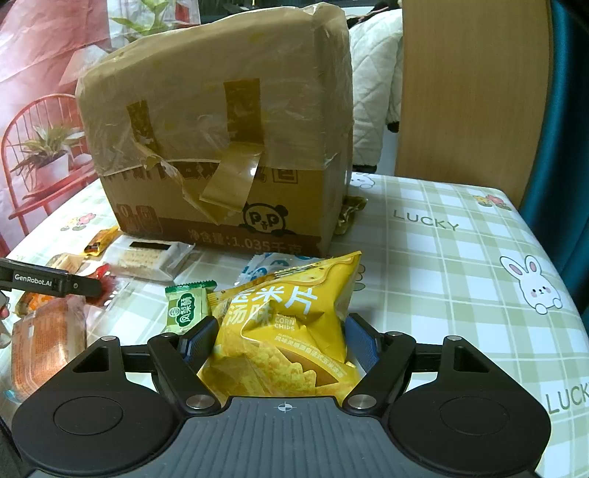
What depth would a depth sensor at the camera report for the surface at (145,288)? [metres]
0.263
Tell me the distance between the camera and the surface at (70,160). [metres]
0.746
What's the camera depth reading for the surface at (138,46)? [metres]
0.160
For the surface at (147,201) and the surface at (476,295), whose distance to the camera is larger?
surface at (147,201)
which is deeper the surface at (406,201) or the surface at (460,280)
surface at (406,201)
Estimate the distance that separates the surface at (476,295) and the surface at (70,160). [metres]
1.181
